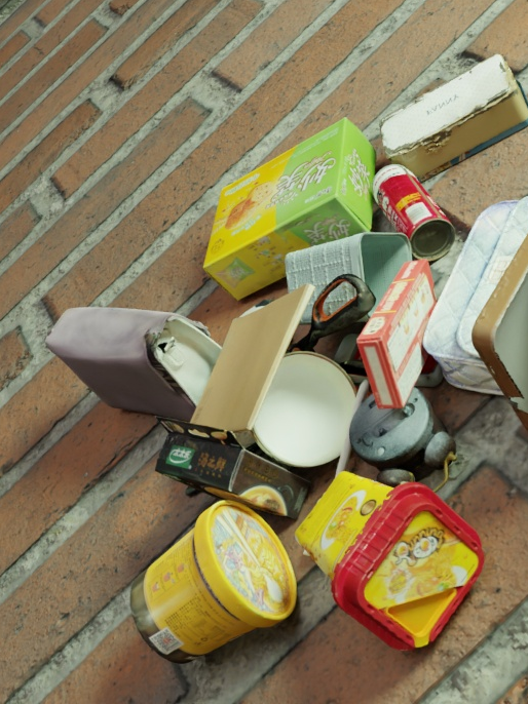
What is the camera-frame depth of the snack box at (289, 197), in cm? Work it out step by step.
Opposite edges: (203, 264), (375, 165)
Real span across the view: about 24.4 cm
Span in the image = sqrt((375 - 203)^2 + (264 - 165)^2) = 198 px
Focal length: about 940 px
Distance from the camera = focal length * real span / span in the image = 940 * 24.4 / 198 = 115.8 cm
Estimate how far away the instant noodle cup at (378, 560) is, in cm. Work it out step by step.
Opposite edges: (319, 498), (459, 604)
Real span across the view: about 14.6 cm
Span in the image = sqrt((459 - 319)^2 + (604 - 498)^2) = 176 px
Distance from the camera = focal length * real span / span in the image = 940 * 14.6 / 176 = 78.0 cm
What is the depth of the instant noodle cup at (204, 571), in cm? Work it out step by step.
Opposite edges: (132, 614), (286, 549)
Real span across the view: about 15.2 cm
Span in the image = sqrt((286 - 132)^2 + (614 - 549)^2) = 167 px
Distance from the camera = focal length * real span / span in the image = 940 * 15.2 / 167 = 85.6 cm
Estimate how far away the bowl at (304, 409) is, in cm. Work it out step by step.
Opposite edges: (330, 358), (284, 465)
Real span across the view: about 11.6 cm
Span in the image = sqrt((330 - 284)^2 + (465 - 358)^2) = 116 px
Distance from the camera = focal length * real span / span in the image = 940 * 11.6 / 116 = 94.0 cm
